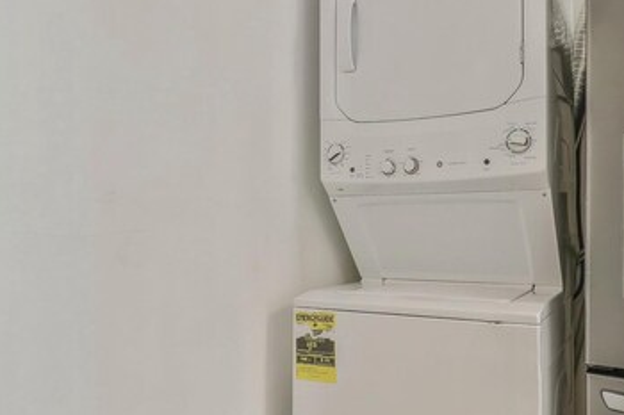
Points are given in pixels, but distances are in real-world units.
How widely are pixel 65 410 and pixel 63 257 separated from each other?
0.28 meters

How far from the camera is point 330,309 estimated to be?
138 centimetres

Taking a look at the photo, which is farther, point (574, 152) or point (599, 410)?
point (574, 152)

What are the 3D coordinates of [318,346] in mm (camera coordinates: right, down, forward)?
(24, 379, 1386)

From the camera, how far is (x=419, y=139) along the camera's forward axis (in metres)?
1.39

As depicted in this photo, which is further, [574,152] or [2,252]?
[574,152]

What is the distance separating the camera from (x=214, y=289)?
51.4 inches

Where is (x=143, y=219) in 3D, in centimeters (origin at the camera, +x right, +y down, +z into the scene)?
(-35, 3, 116)

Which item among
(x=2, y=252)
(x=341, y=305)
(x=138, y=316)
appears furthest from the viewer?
(x=341, y=305)

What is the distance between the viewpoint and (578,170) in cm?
162

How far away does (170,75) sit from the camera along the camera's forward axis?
4.00 feet

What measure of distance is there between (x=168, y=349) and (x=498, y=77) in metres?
1.04

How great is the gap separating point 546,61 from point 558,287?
24.3 inches

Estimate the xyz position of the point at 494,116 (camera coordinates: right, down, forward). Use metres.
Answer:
(0.48, -0.24, 1.28)

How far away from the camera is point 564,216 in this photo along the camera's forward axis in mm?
1400

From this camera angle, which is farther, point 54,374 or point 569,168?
point 569,168

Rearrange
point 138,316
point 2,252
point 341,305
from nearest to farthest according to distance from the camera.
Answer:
point 2,252, point 138,316, point 341,305

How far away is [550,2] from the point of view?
4.32 ft

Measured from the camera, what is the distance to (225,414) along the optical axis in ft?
4.36

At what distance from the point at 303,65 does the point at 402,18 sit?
0.37 m

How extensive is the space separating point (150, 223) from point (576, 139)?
4.32ft

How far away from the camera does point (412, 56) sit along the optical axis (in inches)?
56.0

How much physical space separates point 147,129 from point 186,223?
0.22m
